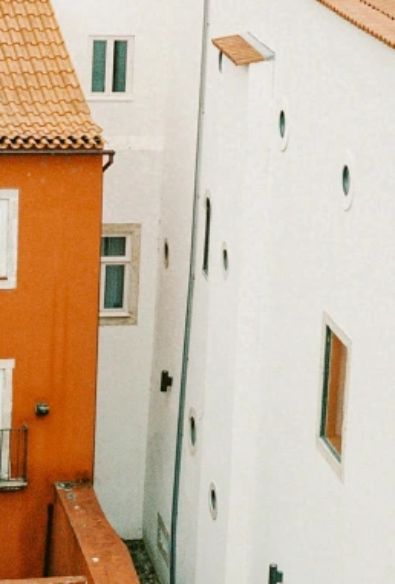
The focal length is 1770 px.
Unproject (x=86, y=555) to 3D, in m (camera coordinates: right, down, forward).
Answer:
(-1.40, 3.34, 22.26)

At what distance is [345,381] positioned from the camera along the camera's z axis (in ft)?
59.8

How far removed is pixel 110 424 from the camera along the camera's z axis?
28372mm

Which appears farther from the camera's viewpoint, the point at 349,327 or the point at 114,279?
the point at 114,279

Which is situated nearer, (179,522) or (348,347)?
(348,347)

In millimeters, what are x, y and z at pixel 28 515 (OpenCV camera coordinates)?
(-2380, 3158, 24756)

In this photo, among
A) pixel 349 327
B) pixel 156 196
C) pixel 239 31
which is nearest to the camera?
pixel 349 327

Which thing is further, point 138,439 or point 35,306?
point 138,439

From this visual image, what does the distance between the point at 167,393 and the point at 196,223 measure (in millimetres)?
3399

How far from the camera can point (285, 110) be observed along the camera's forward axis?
2012 cm

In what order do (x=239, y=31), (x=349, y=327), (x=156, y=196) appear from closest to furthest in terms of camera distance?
(x=349, y=327), (x=239, y=31), (x=156, y=196)

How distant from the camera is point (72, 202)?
77.9 ft

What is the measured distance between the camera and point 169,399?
2679cm

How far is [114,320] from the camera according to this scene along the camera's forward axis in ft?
90.9

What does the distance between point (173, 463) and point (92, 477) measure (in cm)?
194

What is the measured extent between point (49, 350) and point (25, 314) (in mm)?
645

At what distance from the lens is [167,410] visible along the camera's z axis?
26.9 meters

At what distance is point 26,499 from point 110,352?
3964 millimetres

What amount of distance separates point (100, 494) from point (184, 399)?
3.89 meters

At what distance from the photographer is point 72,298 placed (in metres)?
24.2

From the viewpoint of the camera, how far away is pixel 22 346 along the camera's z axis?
24.1m

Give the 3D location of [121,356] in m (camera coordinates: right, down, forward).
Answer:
(-1.20, 1.03, 28.00)

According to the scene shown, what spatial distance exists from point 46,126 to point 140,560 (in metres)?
8.38
